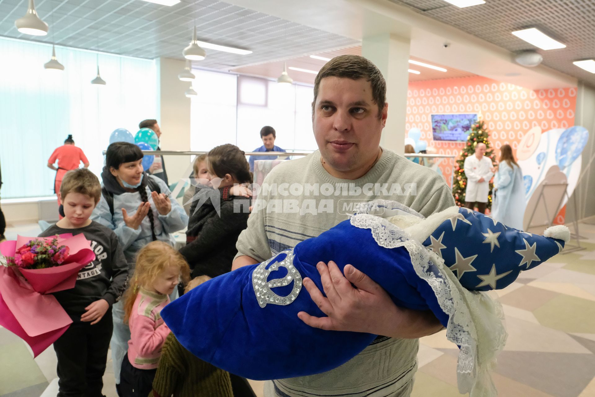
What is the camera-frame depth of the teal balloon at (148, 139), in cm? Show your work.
Opposite edges: (134, 135), (158, 143)
Actual size across the view ≈ 27.8 cm
Size in pixels = √((158 − 134)² + (143 − 135)²) = 25 px
Focal length ≈ 410 px
Depth = focal length × actual size / size in pixels = 410 × 27.8 / 25 = 455.9 cm
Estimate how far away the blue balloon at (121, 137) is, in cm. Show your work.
Opposite edges: (109, 137), (133, 137)
Actual size across the view ≈ 28.4 cm
Size in pixels = 133 − 109 = 24 px
Depth = focal length × actual size / size in pixels = 410 × 28.4 / 24 = 485.2 cm
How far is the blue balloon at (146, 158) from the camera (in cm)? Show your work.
Opposite edges: (139, 142), (147, 170)
Actual size across the view ≈ 24.0 cm
Size in pixels = √((147 − 139)² + (170 − 142)²) = 29 px
Depth = focal length × actual size / size in pixels = 410 × 24.0 / 29 = 339.3 cm
